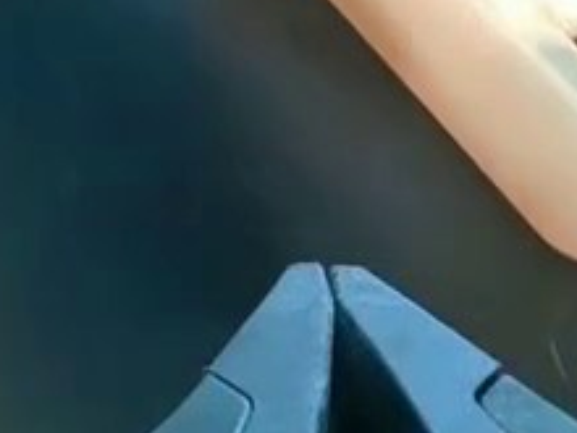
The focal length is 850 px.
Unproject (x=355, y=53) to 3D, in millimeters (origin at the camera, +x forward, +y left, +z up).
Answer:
(276, -21, 53)

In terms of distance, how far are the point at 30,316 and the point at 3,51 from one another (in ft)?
0.309

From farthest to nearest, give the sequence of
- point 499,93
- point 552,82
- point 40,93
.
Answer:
point 40,93 → point 499,93 → point 552,82

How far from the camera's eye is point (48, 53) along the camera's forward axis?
0.869ft

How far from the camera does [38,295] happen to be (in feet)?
0.719

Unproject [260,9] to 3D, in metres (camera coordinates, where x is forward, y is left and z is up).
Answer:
(0.284, 0.010, 0.070)

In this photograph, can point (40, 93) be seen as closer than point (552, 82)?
No

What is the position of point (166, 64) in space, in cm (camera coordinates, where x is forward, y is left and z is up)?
(26.7, 3.9, 4.8)

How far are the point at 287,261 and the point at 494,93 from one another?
0.232ft

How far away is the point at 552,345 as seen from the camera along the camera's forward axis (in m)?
0.226

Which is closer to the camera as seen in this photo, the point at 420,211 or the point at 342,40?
the point at 420,211

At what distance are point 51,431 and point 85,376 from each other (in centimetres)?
1.5

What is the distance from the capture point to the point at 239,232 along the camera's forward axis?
235 mm

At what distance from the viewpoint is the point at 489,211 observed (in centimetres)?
24.7

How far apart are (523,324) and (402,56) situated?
0.088 metres

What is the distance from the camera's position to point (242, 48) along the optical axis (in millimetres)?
274

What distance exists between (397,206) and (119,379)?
9.1cm

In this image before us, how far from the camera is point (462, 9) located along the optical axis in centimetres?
21.8

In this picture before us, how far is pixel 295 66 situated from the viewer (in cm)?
27.1

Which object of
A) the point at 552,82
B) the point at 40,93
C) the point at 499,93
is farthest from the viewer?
the point at 40,93

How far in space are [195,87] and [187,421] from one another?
20.5cm

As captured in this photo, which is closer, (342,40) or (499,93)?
(499,93)

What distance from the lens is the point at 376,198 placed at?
246mm
